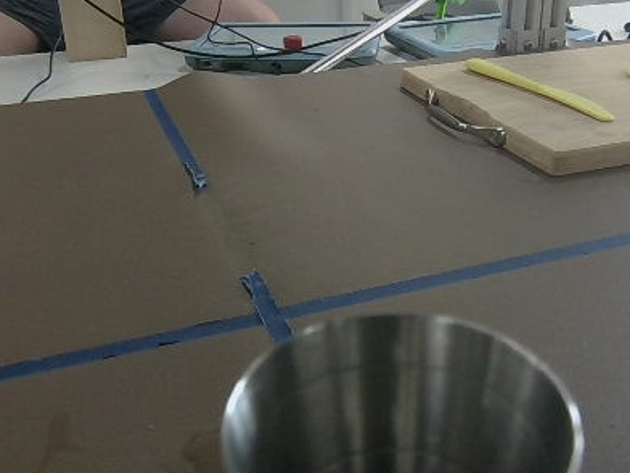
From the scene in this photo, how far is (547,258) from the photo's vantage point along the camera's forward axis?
377mm

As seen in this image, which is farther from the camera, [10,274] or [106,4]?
[106,4]

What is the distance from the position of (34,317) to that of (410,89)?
399 mm

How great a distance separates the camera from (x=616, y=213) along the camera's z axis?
42.1cm

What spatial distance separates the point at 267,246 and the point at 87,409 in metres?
0.140

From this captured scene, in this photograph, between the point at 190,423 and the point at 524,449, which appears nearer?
the point at 524,449

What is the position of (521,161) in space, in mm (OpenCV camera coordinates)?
(139, -50, 496)

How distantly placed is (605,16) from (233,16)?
29.72 inches

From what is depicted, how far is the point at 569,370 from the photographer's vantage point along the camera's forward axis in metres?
0.295

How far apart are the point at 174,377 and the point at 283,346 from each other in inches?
6.56

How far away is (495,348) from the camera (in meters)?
0.140

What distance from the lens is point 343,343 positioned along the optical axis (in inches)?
5.81

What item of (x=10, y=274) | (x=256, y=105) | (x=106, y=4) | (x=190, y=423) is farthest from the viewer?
(x=106, y=4)

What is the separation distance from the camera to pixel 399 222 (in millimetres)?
418

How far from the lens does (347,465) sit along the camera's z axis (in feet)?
0.515

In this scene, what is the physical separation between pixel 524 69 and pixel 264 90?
0.761 feet

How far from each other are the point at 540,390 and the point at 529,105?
45.7 cm

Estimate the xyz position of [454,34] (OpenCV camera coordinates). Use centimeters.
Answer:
(22.8, -33.1, 120.3)

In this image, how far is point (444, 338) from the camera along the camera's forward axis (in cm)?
14.4

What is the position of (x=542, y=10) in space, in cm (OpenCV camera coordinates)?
(23.1, -22.9, 74.1)

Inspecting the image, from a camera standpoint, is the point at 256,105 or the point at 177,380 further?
the point at 256,105

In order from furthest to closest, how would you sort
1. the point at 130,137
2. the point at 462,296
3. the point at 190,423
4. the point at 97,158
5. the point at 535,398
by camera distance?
the point at 130,137
the point at 97,158
the point at 462,296
the point at 190,423
the point at 535,398

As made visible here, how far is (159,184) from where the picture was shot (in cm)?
47.9
